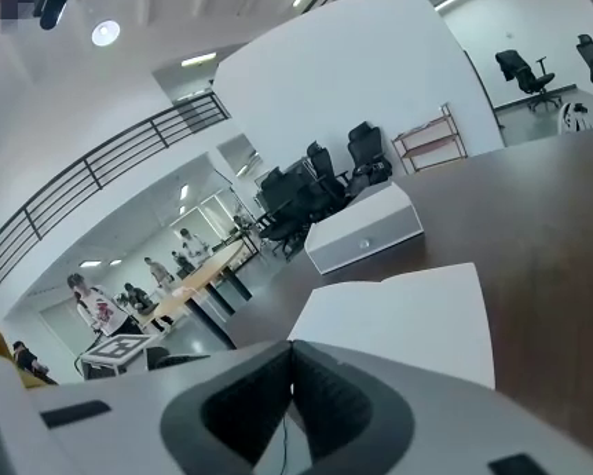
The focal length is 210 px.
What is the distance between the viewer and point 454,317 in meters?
0.209

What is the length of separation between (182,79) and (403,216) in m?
5.851

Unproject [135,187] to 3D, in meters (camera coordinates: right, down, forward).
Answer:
(-3.005, -0.946, 3.263)

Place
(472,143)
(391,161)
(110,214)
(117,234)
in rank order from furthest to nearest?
(117,234) > (110,214) > (391,161) > (472,143)

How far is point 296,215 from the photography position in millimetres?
2834

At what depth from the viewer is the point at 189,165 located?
387.4 cm

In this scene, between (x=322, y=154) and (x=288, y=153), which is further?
(x=288, y=153)

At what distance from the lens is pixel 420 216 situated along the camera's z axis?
44.6 centimetres

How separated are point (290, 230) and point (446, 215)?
8.265 ft

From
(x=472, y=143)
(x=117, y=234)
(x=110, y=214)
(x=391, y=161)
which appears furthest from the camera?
(x=117, y=234)

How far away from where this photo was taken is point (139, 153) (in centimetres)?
331.4

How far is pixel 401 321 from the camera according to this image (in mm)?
256

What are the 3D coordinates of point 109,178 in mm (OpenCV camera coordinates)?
(-3519, -1143, 3052)

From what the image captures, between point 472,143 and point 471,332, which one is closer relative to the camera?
point 471,332

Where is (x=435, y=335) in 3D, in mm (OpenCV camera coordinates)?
(166, 116, 208)

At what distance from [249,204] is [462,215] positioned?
3786 mm

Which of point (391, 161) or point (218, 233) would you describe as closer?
point (391, 161)

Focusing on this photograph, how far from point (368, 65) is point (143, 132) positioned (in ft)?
13.473

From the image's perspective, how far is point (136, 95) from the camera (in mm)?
3217

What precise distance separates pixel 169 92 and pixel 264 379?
5722mm

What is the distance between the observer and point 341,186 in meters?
2.725

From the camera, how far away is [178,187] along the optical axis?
3.945 meters

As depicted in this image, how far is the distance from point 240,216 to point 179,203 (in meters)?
1.405
